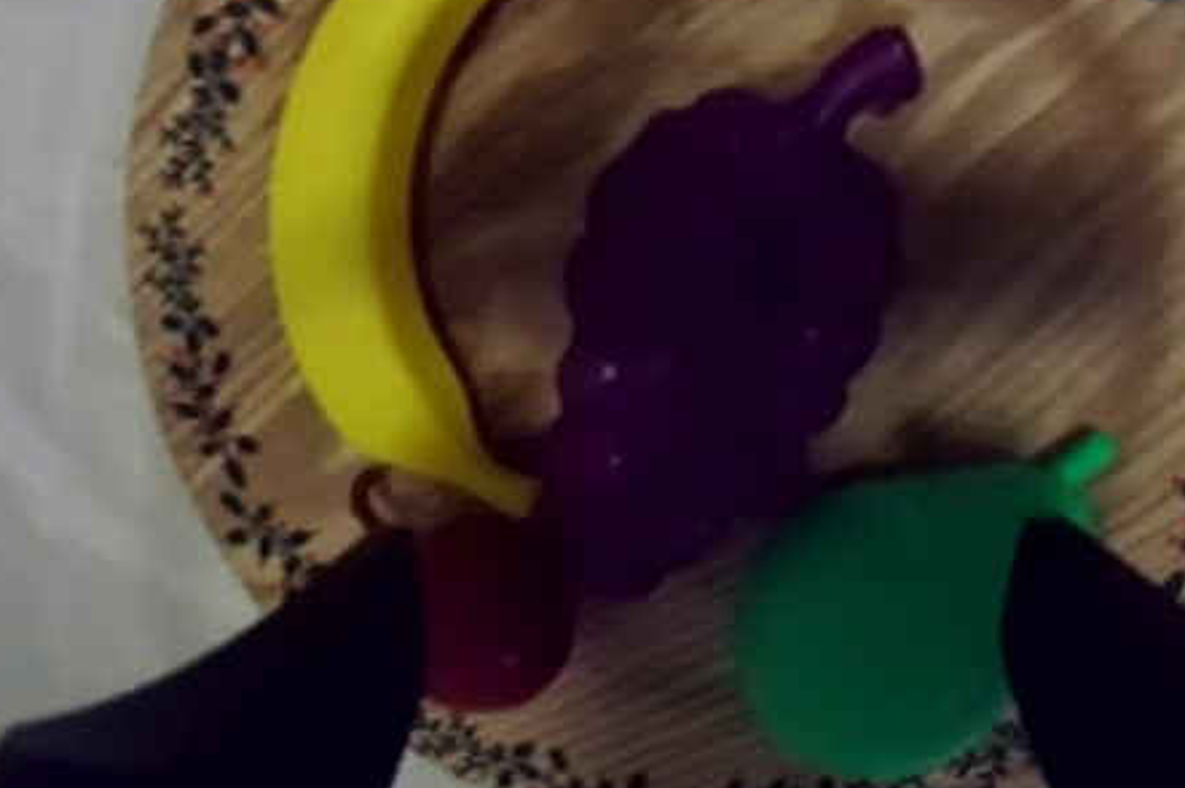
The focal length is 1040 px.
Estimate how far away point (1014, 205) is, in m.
0.232
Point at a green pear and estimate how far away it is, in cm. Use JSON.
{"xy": [891, 625], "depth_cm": 20.1}
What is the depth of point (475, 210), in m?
0.256
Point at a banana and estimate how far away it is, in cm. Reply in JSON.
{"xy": [368, 207], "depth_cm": 22.8}
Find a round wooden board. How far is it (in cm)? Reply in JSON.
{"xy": [1081, 154], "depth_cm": 22.6}
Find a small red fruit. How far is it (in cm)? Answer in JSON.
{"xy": [494, 625], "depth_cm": 23.5}
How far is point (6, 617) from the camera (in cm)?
33.3
